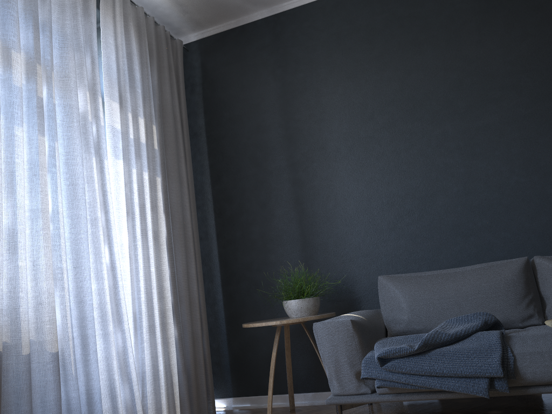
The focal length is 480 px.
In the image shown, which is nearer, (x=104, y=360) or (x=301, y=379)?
(x=104, y=360)

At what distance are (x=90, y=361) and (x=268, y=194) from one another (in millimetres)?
1823

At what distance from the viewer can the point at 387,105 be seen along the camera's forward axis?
3.38 meters

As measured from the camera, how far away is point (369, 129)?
340 cm

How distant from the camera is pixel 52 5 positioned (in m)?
2.46

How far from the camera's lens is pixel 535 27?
3.11m

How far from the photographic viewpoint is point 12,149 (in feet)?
6.58

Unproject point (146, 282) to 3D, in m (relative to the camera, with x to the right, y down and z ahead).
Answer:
(-0.75, 0.39, 2.76)

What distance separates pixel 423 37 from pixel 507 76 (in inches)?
24.8

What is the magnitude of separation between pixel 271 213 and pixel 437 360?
174 cm

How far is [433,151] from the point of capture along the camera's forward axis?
10.6 ft

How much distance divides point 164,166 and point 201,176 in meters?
0.72

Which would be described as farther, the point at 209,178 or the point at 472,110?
the point at 209,178

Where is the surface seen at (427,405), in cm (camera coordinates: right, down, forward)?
(91, 114, 286)

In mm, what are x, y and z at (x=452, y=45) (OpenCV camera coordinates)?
(1211, -1160, 3278)

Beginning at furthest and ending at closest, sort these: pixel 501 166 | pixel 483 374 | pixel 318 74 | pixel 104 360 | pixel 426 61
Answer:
pixel 318 74
pixel 426 61
pixel 501 166
pixel 104 360
pixel 483 374

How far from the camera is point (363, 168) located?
3.38 meters

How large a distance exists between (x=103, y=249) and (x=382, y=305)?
1.65m

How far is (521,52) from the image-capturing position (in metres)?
3.12

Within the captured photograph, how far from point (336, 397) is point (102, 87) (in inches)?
95.1

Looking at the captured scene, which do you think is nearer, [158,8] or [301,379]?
[301,379]

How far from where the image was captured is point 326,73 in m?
3.57

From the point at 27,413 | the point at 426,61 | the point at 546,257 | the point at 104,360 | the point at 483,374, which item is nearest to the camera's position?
the point at 27,413
